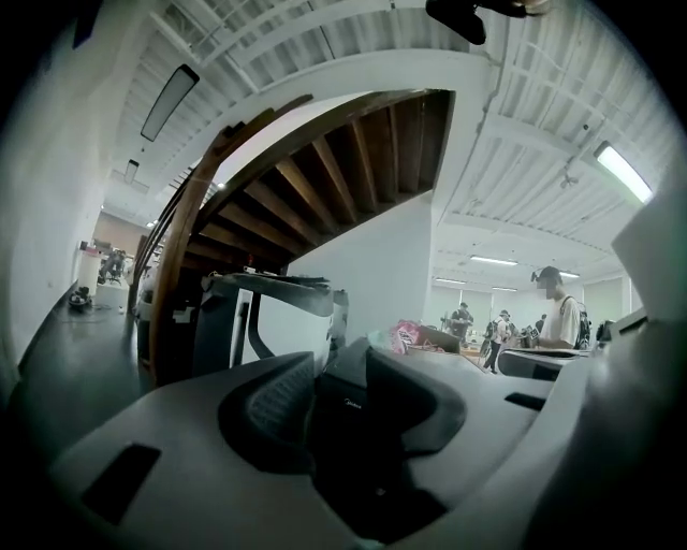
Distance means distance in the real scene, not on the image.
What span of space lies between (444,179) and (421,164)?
32.1cm

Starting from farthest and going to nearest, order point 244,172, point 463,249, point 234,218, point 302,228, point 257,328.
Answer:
point 463,249 > point 302,228 > point 234,218 > point 244,172 > point 257,328

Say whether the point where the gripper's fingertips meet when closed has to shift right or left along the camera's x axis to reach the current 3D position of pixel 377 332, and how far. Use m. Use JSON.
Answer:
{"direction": "right", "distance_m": 0.152}

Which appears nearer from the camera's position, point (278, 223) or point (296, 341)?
point (296, 341)

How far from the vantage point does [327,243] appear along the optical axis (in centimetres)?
222.3

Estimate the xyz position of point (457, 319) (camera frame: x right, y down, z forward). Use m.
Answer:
(3.419, 1.495, 4.144)

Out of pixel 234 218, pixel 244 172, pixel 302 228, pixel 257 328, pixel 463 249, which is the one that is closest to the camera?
pixel 257 328

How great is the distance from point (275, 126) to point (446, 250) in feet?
14.026

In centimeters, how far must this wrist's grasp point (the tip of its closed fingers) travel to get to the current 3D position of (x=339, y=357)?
54.8

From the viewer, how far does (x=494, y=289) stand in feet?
13.332

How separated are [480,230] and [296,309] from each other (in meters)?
3.468

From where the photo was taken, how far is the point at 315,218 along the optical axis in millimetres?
1726

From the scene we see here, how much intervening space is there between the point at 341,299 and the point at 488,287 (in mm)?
5298

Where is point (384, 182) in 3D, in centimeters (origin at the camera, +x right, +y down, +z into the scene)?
(46.8, -95.9, 164.7)

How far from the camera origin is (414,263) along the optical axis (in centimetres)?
189.7

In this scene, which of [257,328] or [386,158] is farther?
[386,158]

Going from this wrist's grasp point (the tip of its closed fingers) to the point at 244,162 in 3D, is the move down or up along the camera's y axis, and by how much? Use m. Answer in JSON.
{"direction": "up", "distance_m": 0.967}

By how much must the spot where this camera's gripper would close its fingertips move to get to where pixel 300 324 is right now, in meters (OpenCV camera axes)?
(-0.191, 0.189, 0.568)

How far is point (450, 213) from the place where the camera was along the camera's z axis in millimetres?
2496

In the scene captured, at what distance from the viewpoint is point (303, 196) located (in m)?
1.326

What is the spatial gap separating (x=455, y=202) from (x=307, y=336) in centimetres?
282.3

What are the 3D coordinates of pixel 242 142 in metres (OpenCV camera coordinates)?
(-0.850, -1.079, 1.050)

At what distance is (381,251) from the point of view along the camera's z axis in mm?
2012

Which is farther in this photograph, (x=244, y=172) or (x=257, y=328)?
(x=244, y=172)

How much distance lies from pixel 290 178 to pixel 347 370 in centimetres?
127.4

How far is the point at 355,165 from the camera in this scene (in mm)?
1297

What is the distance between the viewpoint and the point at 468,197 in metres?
1.984
